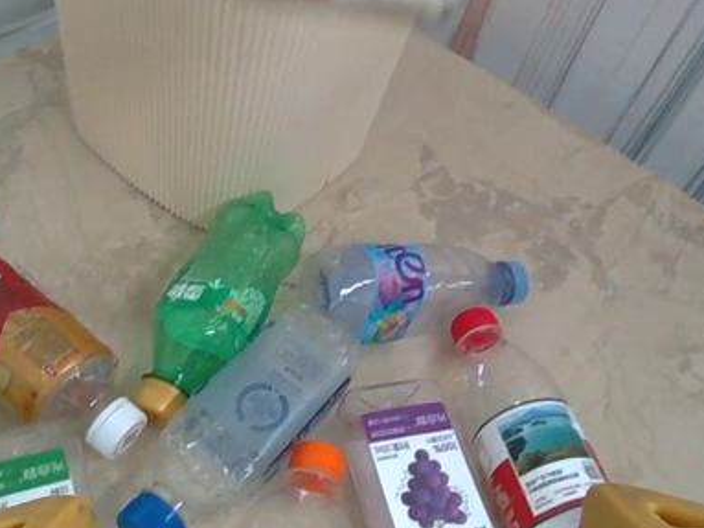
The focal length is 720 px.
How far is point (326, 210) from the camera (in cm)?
56.3
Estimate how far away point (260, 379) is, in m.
0.392
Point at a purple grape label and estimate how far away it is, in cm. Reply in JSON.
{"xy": [418, 493], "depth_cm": 38.3}
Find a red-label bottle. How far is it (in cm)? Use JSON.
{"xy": [10, 337], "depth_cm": 37.5}
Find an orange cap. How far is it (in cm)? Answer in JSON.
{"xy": [318, 460], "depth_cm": 37.9}
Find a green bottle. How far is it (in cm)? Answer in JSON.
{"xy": [221, 286], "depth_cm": 42.3}
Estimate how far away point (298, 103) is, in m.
0.434
